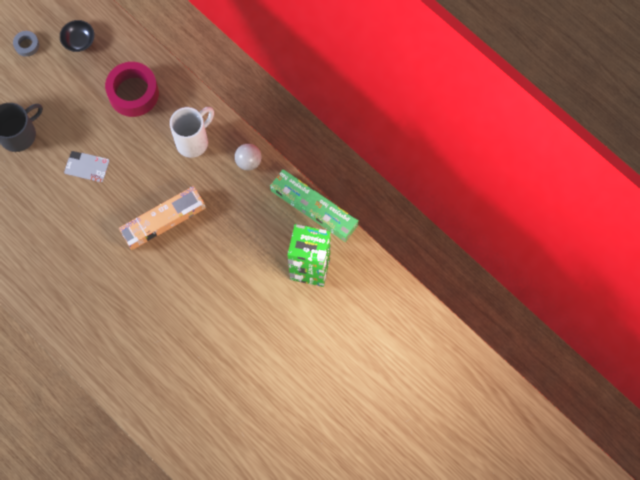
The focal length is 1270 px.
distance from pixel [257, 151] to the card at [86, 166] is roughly 0.37m
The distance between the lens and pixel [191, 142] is 2.67m.
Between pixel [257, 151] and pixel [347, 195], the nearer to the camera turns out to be pixel [257, 151].
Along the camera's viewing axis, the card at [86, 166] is 2.74m out.
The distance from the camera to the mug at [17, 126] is 2.77m.
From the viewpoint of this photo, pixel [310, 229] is 2.50m away.
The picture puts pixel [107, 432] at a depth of 3.21m.
